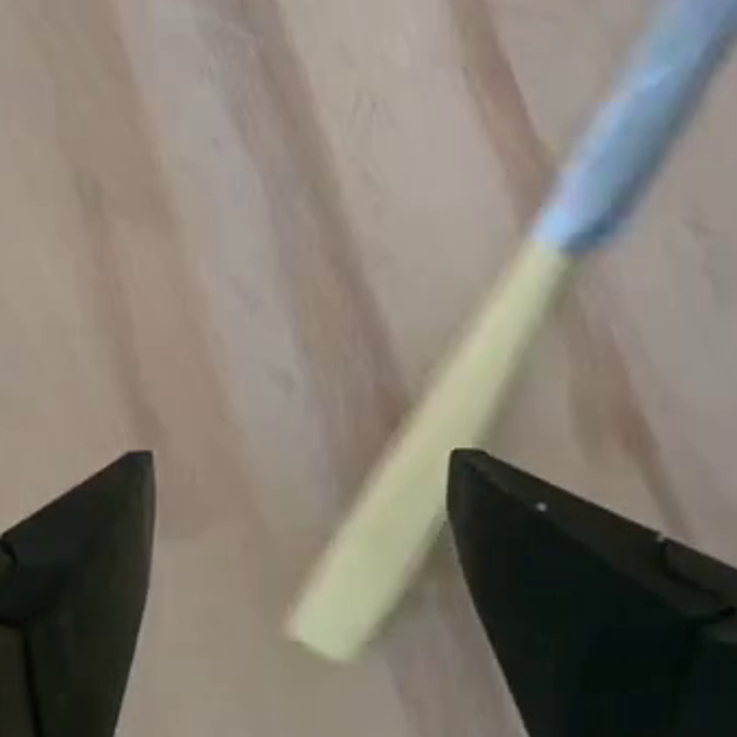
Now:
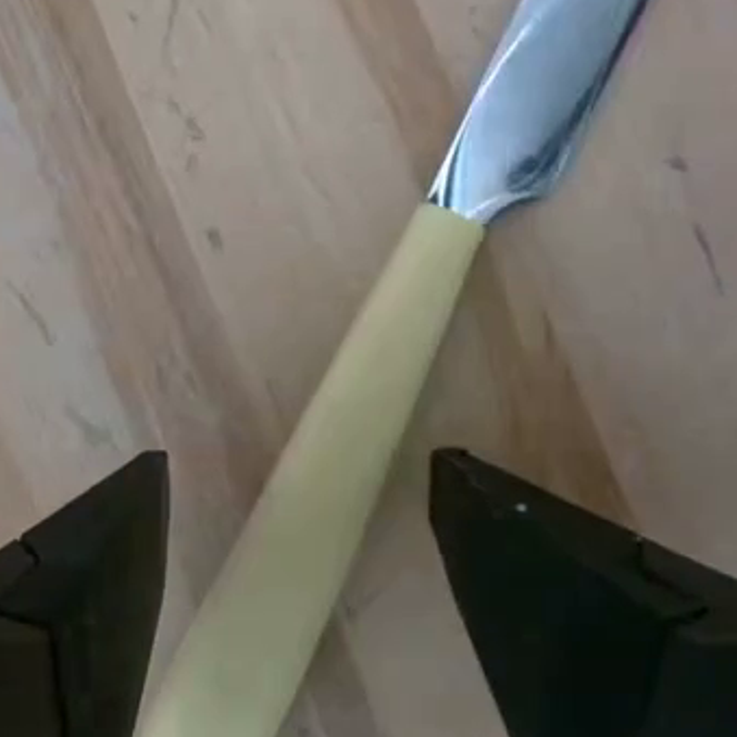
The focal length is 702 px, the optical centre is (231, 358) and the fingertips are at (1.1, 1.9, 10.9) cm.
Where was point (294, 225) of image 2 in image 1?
[441, 254]
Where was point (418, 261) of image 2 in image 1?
[515, 291]
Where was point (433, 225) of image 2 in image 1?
[528, 266]
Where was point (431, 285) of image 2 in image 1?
[524, 307]
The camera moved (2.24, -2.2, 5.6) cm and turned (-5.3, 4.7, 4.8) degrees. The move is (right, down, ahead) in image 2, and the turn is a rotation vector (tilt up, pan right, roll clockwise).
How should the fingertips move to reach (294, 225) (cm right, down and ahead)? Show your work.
Same point in image 1: (441, 254)
Lens distortion: small
With the camera's turn undone = (441, 254) rotated by (5.3, -4.7, -4.8) degrees = (371, 174)
Disparity in x = 371 - 294 = 77 px
Pixels from centre = 371 - 231 = 140 px
Depth = (focal length * move right - pixels from centre * move ahead) / disparity = (702 * 2.24 - 140 * 5.6) / 77 = (1572.48 - 784) / 77 = 788.48 / 77 = 10.2 cm
Right of the camera = (x - centre x) * depth / focal length = (294 - 231) * 10.2 / 702 = 0.9 cm
Down from the camera = (y - centre y) * depth / focal length = (225 - 358) * 10.2 / 702 = -1.9 cm
Offset = (right, down, depth) - fingertips = (0.9, -1.9, 10.2) - (1.1, 1.9, 10.9) = (-0.2, -3.8, -0.7) cm
If I closed now, would that point be between the fingertips? no
